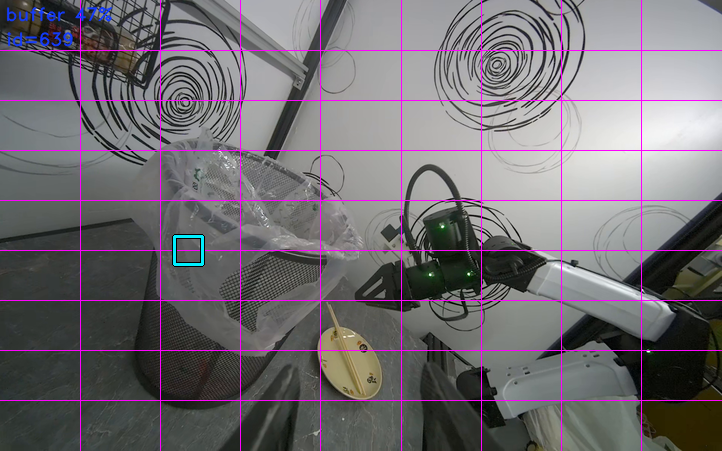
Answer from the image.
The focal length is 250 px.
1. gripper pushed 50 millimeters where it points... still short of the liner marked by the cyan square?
yes
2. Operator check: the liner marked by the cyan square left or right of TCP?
left
